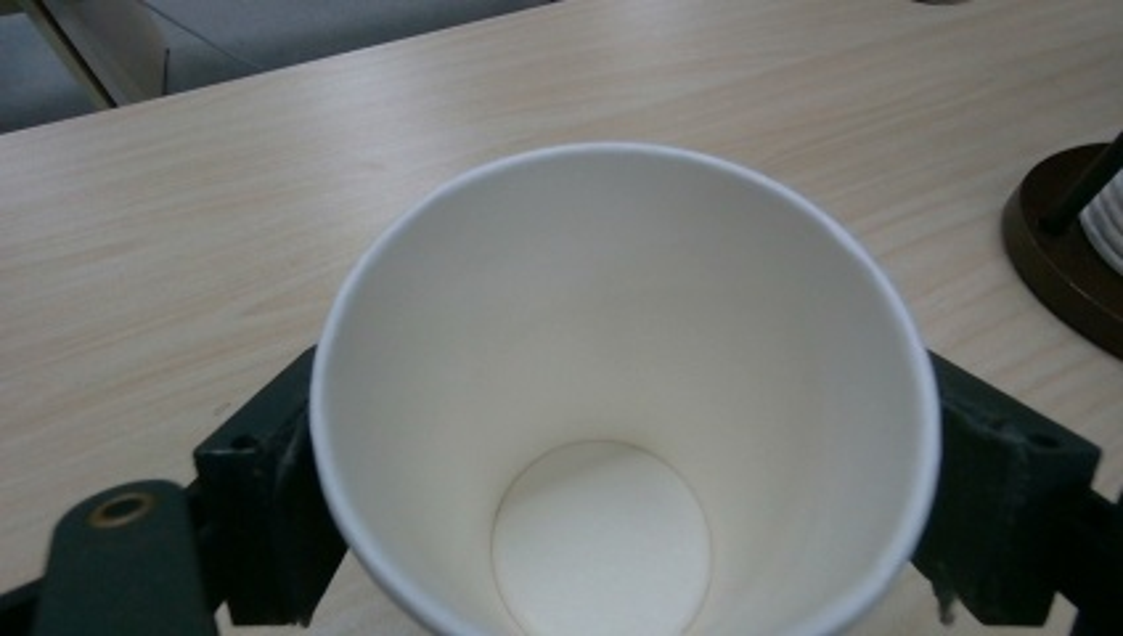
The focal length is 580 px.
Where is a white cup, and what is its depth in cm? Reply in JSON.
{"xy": [626, 414], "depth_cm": 13.1}
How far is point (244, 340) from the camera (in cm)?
18.6
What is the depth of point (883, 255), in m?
0.200
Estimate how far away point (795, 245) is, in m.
0.075
